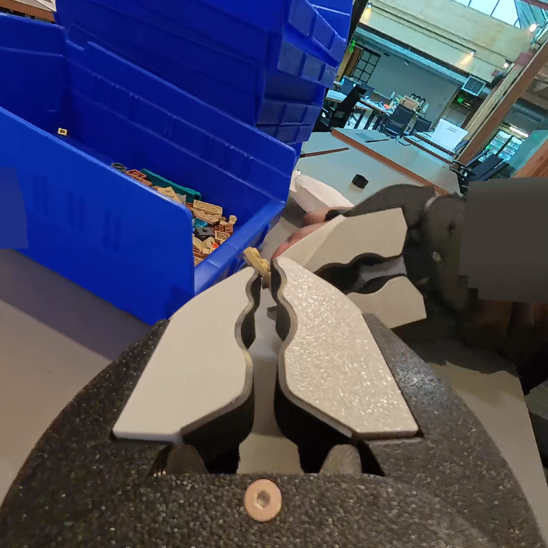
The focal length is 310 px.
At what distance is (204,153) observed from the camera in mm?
341

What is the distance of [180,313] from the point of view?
0.095 m

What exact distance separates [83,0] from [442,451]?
1.676 feet

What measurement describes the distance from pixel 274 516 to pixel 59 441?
4.5 centimetres

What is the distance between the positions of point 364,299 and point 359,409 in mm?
100

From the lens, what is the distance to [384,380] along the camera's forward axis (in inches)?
2.92

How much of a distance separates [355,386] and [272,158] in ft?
0.960

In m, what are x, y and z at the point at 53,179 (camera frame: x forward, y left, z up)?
(0.161, 0.115, 0.049)

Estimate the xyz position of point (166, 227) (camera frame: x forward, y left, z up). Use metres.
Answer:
(0.153, 0.053, 0.023)

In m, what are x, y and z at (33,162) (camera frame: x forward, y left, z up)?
(0.160, 0.124, 0.057)

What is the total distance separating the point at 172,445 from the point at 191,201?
1.058 feet

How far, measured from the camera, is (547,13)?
4971mm

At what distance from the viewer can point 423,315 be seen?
178mm

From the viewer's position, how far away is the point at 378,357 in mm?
81

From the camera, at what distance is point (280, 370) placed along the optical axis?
7.6 centimetres

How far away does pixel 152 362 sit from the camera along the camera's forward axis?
78mm

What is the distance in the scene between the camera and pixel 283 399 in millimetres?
71

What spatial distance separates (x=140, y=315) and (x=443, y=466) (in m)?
0.191
